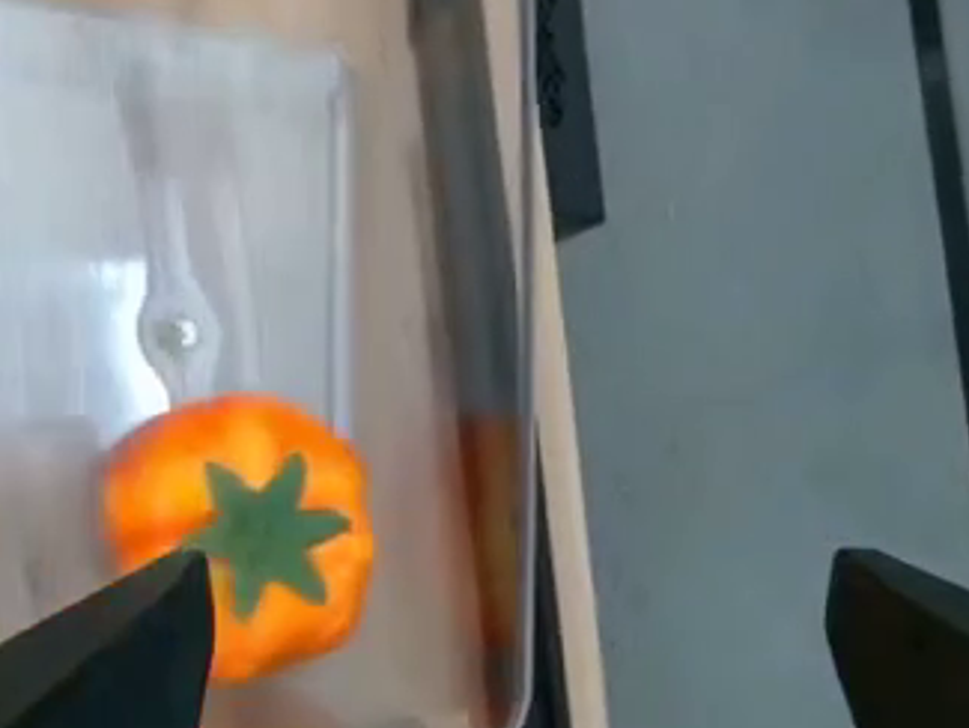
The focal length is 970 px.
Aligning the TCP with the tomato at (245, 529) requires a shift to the left.
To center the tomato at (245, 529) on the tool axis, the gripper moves 6.0 cm to the left and 5.6 cm down.
